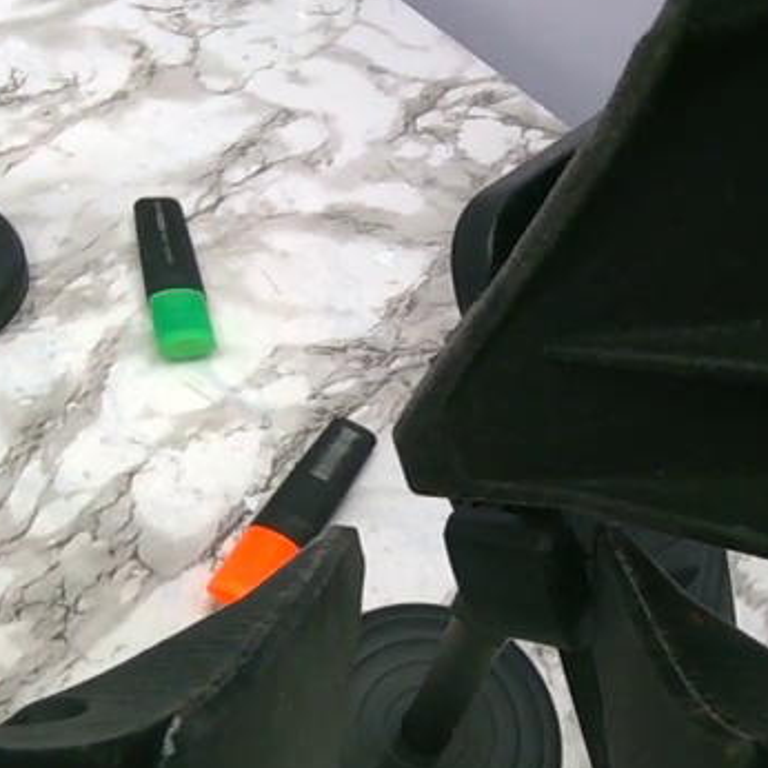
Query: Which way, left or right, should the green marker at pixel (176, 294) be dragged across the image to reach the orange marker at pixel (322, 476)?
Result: right
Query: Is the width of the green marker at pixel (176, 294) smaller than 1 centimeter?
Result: nope
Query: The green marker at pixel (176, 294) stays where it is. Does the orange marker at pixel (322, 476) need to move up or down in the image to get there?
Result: up
